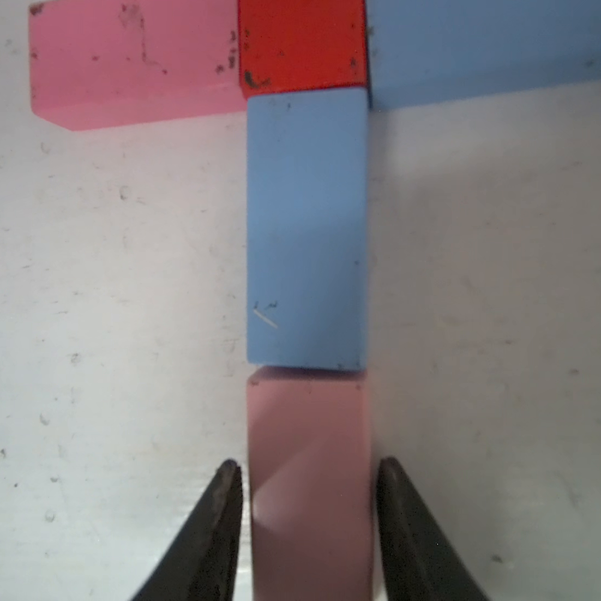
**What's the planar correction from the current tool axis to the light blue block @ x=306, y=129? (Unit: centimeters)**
0.1 to the left, 7.7 up

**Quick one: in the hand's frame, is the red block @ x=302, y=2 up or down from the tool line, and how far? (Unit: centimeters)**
10.1 up

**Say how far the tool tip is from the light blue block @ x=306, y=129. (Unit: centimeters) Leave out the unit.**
8.2

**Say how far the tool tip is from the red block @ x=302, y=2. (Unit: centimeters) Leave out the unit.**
10.9

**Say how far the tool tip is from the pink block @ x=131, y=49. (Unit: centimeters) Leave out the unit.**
11.3

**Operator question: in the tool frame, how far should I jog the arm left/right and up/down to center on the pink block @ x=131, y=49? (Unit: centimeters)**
4.6 to the left, 9.3 up

